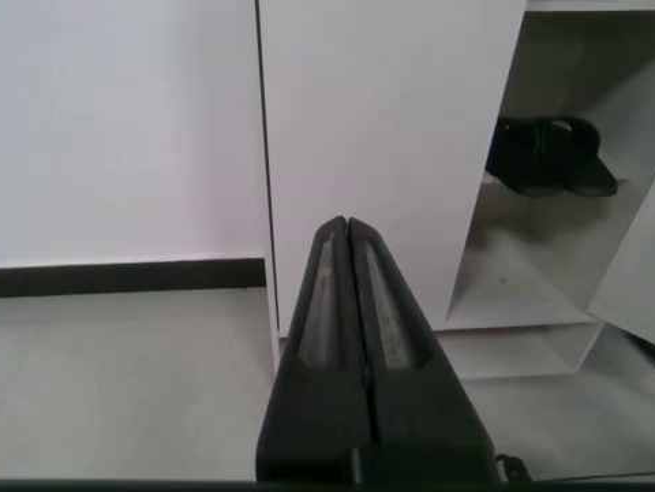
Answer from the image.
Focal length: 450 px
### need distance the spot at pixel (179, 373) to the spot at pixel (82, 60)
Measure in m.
0.425 metres

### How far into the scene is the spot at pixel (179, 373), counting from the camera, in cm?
61.7 centimetres

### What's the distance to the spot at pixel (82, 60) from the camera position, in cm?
53.8 centimetres

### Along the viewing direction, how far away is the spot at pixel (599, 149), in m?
0.560 metres

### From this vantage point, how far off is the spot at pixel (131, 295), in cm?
71.4 centimetres

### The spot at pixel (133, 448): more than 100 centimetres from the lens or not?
no

